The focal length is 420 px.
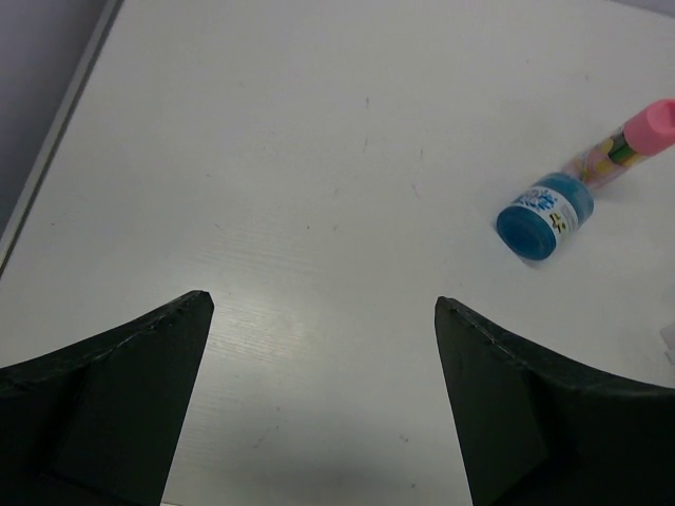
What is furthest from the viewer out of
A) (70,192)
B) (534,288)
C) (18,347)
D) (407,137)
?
(407,137)

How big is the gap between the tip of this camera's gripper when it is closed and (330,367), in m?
0.251

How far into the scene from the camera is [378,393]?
1.263 feet

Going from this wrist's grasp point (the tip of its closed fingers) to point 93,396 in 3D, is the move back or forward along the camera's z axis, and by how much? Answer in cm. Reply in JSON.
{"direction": "back", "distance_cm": 6.9}

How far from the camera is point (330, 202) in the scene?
0.431m

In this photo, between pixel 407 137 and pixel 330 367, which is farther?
pixel 407 137

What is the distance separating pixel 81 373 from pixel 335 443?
0.328 meters

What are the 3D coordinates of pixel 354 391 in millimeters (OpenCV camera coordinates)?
(16, 125, 383)

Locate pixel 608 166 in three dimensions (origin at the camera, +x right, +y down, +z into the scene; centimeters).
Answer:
(27.6, -9.3, 41.9)

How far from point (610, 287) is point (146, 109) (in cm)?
53.4

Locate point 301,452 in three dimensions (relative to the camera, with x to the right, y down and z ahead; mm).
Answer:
(-32, 172, 362)

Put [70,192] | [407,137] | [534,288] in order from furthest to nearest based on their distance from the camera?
[407,137], [534,288], [70,192]

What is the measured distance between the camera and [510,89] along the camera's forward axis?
0.505 metres

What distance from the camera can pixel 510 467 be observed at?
83 mm

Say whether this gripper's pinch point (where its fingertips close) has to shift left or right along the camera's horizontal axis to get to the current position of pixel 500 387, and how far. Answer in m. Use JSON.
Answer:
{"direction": "right", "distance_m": 0.041}

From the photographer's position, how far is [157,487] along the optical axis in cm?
11.0

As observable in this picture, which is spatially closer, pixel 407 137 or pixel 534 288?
pixel 534 288

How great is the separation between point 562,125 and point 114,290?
0.530 meters

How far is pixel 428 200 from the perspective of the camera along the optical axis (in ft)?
1.465

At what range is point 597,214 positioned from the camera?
0.472 m

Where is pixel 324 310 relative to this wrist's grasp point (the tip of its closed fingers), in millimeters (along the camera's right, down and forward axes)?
(-7, 35, 250)

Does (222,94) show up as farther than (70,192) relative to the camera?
Yes

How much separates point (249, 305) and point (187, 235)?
3.61 inches

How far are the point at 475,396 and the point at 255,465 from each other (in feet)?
1.009

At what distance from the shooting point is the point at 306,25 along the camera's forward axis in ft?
1.606

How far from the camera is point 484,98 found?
49.5cm

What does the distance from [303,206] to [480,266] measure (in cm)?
19.5
